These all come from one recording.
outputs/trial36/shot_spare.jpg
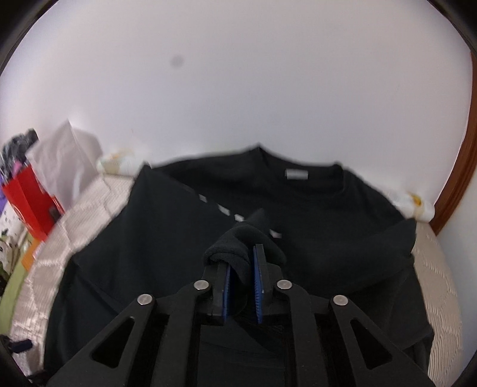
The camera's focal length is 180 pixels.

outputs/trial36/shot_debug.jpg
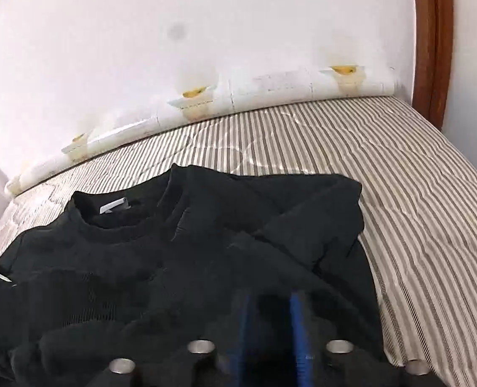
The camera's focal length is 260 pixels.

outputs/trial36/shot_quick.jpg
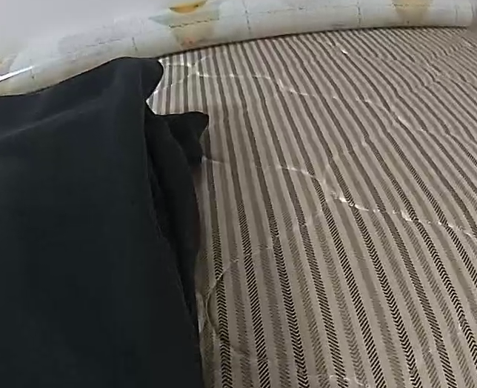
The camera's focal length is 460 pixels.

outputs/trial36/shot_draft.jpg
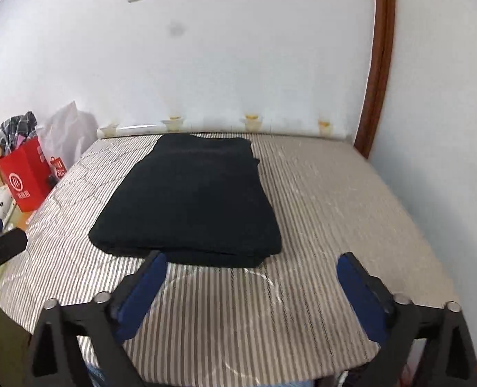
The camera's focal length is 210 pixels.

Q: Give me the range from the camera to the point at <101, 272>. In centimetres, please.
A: 26.3 cm.
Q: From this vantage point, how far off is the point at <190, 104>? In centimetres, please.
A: 62.1 cm.
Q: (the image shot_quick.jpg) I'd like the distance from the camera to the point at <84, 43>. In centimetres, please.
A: 47.3 cm.
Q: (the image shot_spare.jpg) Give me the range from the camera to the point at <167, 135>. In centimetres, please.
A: 33.2 cm.
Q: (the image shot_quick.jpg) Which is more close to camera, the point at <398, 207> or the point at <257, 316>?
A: The point at <257, 316>.
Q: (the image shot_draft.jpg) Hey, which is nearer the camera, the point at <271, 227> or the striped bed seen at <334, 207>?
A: The point at <271, 227>.
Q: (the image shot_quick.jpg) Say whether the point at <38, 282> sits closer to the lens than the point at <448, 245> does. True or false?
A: True.
